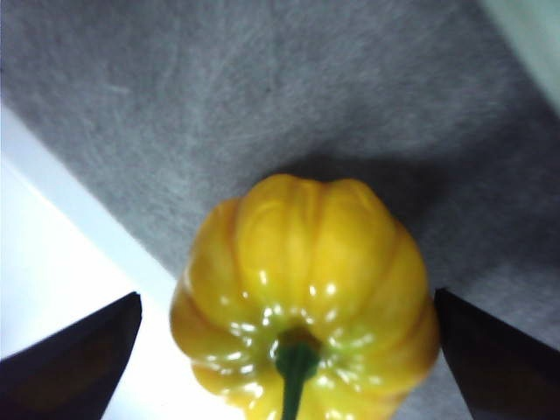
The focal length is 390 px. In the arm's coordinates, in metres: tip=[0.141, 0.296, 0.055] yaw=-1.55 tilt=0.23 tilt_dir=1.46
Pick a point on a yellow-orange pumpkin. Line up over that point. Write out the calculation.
Yellow-orange pumpkin: at (306, 288)
Spot straight below the gripper: (290, 303)
Offset right in the image ~ 0.008 m
Offset up in the image ~ 0.018 m
Image right, in the arm's axes = (cos(yaw), sin(yaw)) = (cos(-1.55), sin(-1.55)) = (0.021, -1.000)
Image up, in the arm's axes = (-sin(yaw), cos(yaw)) = (1.000, 0.021)
Move = offset right * image right + offset up * image up = 0.008 * (0.021, -1.000) + 0.018 * (1.000, 0.021) = (0.018, -0.008) m
Goal = tip + move = (0.141, 0.296) + (0.018, -0.008) = (0.159, 0.288) m
Distance to move = sqrt(0.018**2 + (-0.008)**2) = 0.01970 m
Lined up to begin with (within 0.02 m)? 0.01970 < 0.02, so yes
